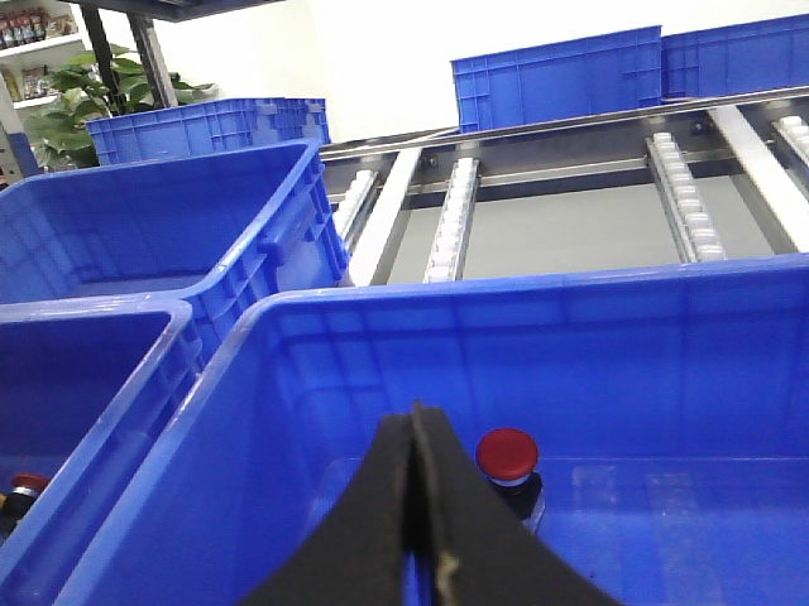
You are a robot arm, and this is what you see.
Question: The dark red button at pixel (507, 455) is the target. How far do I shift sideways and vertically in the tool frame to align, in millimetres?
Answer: right 63mm and down 165mm

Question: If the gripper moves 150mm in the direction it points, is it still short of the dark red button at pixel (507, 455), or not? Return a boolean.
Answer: true

